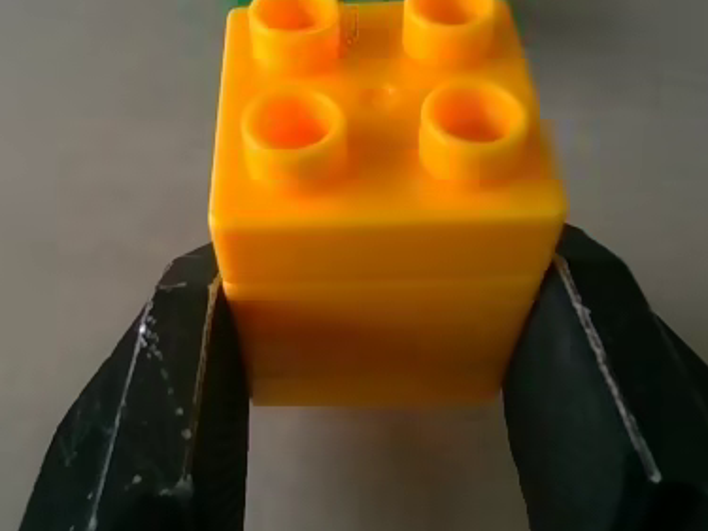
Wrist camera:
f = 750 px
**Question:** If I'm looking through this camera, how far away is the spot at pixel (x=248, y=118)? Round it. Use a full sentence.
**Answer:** The estimated depth of the spot at pixel (x=248, y=118) from the camera is 0.07 m.

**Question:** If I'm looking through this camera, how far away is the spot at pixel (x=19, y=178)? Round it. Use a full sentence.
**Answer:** The estimated depth of the spot at pixel (x=19, y=178) from the camera is 0.12 m.

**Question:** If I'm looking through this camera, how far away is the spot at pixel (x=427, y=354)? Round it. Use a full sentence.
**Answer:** The estimated depth of the spot at pixel (x=427, y=354) from the camera is 0.08 m.

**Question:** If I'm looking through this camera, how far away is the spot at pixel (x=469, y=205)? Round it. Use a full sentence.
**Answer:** The estimated depth of the spot at pixel (x=469, y=205) from the camera is 0.07 m.

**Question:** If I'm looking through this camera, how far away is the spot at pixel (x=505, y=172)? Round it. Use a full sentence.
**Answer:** The estimated depth of the spot at pixel (x=505, y=172) from the camera is 0.07 m.

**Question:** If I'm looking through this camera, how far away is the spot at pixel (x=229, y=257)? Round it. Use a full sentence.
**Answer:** The estimated depth of the spot at pixel (x=229, y=257) from the camera is 0.07 m.

